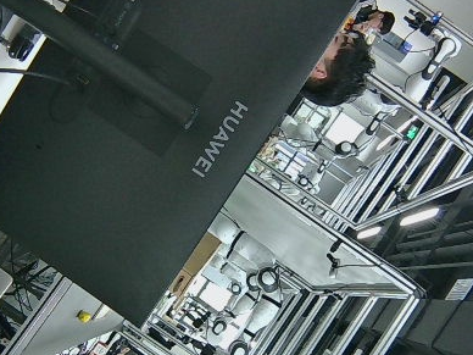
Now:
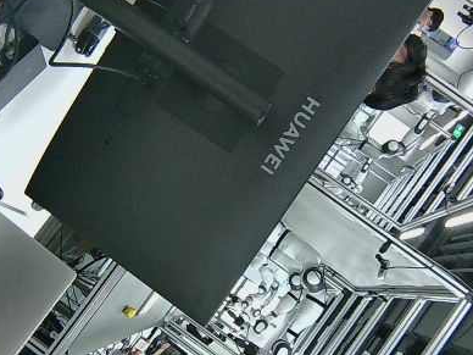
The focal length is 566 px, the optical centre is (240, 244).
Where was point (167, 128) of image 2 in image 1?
[99, 133]
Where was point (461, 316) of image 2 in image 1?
[409, 311]
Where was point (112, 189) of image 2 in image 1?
[45, 194]
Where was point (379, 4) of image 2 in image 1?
[303, 12]
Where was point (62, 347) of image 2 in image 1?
[14, 353]
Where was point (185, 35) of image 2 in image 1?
[115, 41]
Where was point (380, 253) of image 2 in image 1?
[331, 252]
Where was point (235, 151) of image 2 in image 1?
[167, 155]
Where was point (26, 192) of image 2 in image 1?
out of view
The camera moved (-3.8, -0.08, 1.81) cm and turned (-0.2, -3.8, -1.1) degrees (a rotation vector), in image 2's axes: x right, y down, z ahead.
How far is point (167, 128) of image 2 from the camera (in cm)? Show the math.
Same point in image 1: (99, 133)
Lens distortion: small
Corrected for the turn = (99, 133) rotated by (0.2, 3.8, 1.1) degrees = (140, 130)
Parallax in x = 140 - 167 = -27 px
Pixels from centre = 140 - 240 = -100 px
Depth = (focal length * move right - pixels from centre * move ahead) / parallax = (566 * (-3.8) - (-100) * 1.81) / (-27) = (-2150.8 - (-181)) / (-27) = -1969.8 / (-27) = 73.0 cm
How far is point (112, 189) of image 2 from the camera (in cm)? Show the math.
Same point in image 1: (45, 194)
Lens distortion: small
Corrected for the turn = (45, 194) rotated by (0.2, 3.8, 1.1) degrees = (87, 190)
Parallax in x = 87 - 112 = -25 px
Pixels from centre = 87 - 240 = -153 px
Depth = (focal length * move right - pixels from centre * move ahead) / parallax = (566 * (-3.8) - (-153) * 1.81) / (-25) = (-2150.8 - (-276.93)) / (-25) = -1873.87 / (-25) = 75.0 cm
